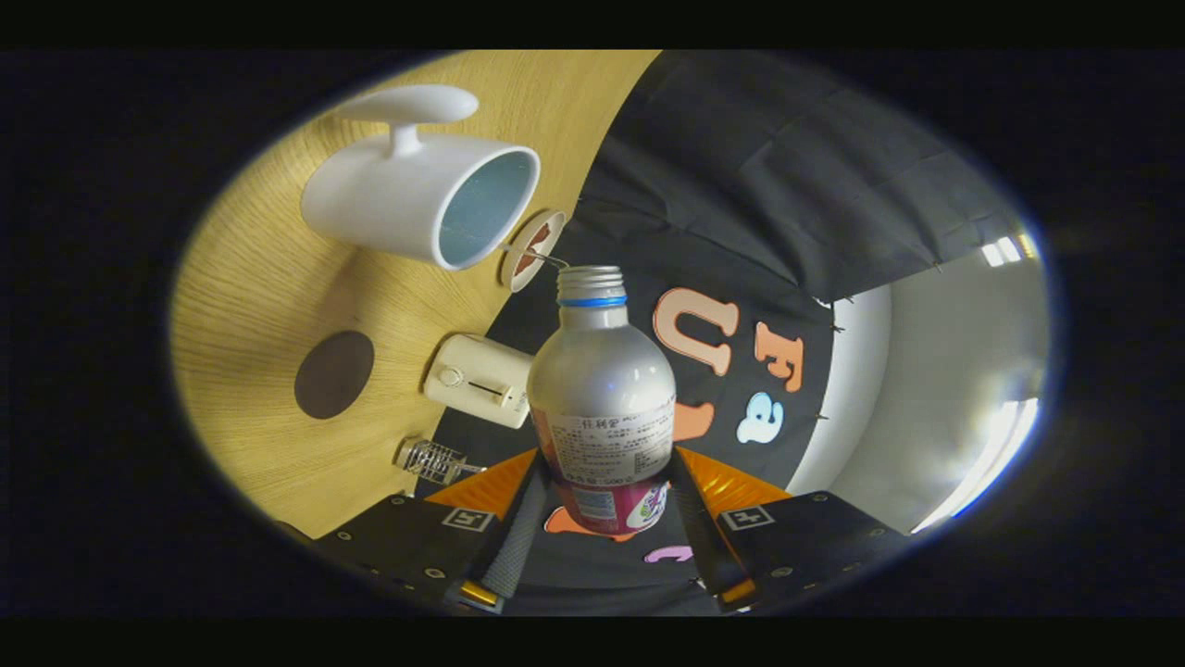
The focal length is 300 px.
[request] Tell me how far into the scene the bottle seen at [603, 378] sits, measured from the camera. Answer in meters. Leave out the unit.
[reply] 0.104
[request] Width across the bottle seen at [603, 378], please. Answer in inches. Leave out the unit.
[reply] 2.2
